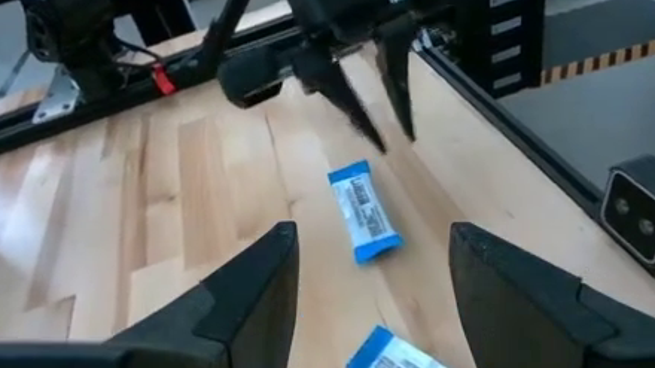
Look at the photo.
(1) What is the remaining forward travel for the fingers to reach the bar? In centimetres, please. Number only.
Solution: 22.0
